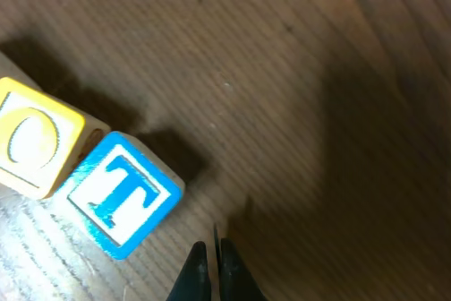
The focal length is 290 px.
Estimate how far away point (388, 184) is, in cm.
12.3
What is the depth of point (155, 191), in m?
0.089
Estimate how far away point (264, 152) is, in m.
0.121
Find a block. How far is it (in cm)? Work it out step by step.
Location: (31, 139)
Opposite edges: (10, 187), (55, 100)
Size in pixels = √((55 - 10)² + (187 - 100)²) = 98 px
Actual size ≈ 3.0 cm
Distance = focal length · actual size / size in pixels = 290 · 3.0 / 98 = 8.9 cm
